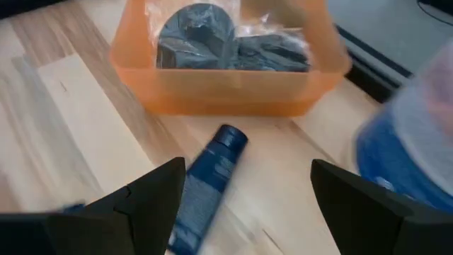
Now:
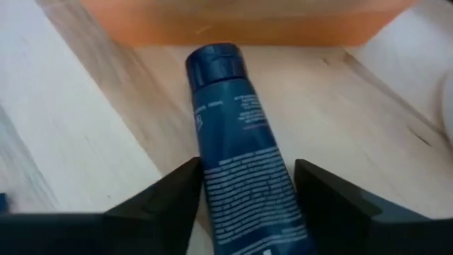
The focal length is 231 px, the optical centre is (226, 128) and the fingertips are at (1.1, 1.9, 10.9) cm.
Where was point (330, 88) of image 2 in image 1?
[278, 143]
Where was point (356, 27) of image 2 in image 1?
[292, 109]
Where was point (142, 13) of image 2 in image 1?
[168, 97]
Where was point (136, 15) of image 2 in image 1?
[164, 98]
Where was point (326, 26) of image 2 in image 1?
[275, 107]
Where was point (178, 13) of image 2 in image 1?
[189, 99]
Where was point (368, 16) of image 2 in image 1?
[297, 103]
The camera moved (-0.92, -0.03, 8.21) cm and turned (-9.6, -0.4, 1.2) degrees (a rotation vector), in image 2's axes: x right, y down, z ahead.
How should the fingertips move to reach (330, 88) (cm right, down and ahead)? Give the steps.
Same point in image 1: (278, 143)
Lens distortion: small
Without the rotation = (278, 143) rotated by (9.6, 0.4, -1.2) degrees = (280, 103)
Disparity in x = 280 - 330 = -50 px
Pixels from centre = 280 - 226 = 54 px
Depth = (focal length × move right - pixels from centre × move ahead) / disparity = (231 × (-0.92) - 54 × 8.21) / (-50) = (-212.52 - 443.34) / (-50) = -655.86 / (-50) = 13.1 cm
Right of the camera = (x - centre x) × depth / focal length = (330 - 226) × 13.1 / 231 = 5.9 cm
Down from the camera = (y - centre y) × depth / focal length = (88 - 128) × 13.1 / 231 = -2.3 cm
Offset = (right, down, depth) - fingertips = (5.9, -2.3, 13.1) - (1.1, 1.9, 10.9) = (4.8, -4.2, 2.2) cm
Between the fingers? no
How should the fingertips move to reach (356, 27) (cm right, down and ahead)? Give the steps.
Same point in image 1: (292, 109)
Lens distortion: small
Without the rotation = (292, 109) rotated by (9.6, 0.4, -1.2) degrees = (295, 68)
Disparity in x = 295 - 356 = -61 px
Pixels from centre = 295 - 226 = 69 px
Depth = (focal length × move right - pixels from centre × move ahead) / disparity = (231 × (-0.92) - 69 × 8.21) / (-61) = (-212.52 - 566.49) / (-61) = -779.01 / (-61) = 12.8 cm
Right of the camera = (x - centre x) × depth / focal length = (356 - 226) × 12.8 / 231 = 7.2 cm
Down from the camera = (y - centre y) × depth / focal length = (27 - 128) × 12.8 / 231 = -5.6 cm
Offset = (right, down, depth) - fingertips = (7.2, -5.6, 12.8) - (1.1, 1.9, 10.9) = (6.1, -7.5, 1.9) cm
Between the fingers? no
